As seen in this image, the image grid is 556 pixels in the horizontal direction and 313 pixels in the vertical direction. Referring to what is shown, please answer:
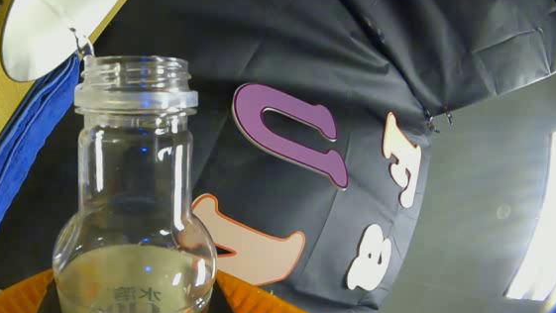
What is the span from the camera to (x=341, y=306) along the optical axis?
2.980 ft

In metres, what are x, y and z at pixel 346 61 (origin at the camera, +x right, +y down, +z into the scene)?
(0.247, -0.331, 0.994)

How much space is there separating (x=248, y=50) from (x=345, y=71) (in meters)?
0.372

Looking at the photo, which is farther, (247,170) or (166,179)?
(247,170)

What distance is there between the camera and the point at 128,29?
2.022 feet

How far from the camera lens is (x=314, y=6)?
882 millimetres

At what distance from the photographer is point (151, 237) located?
0.091 meters

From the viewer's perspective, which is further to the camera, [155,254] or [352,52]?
[352,52]

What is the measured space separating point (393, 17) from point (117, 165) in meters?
1.125

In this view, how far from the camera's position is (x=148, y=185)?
0.091 meters

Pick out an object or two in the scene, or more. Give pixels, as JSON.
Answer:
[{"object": "clear water bottle", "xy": [133, 233]}]

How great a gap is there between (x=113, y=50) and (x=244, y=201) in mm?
481

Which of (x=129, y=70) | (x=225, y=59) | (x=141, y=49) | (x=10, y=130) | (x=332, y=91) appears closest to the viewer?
(x=129, y=70)

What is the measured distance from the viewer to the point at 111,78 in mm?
80

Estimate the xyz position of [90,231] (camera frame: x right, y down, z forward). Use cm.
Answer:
(-5.7, 2.9, 8.6)

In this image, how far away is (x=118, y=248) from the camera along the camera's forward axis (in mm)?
86

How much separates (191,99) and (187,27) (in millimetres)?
726

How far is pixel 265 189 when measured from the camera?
2.417 ft
